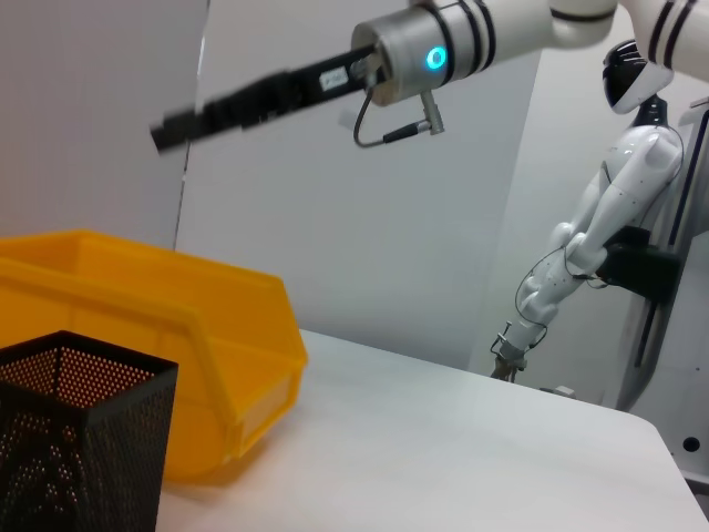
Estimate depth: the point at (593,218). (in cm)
189.9

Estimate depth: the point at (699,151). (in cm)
192.8

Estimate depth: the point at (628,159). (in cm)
188.2

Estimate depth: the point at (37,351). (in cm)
34.7

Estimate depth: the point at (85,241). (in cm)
56.8

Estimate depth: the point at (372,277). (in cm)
85.2

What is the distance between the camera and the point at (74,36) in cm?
60.1

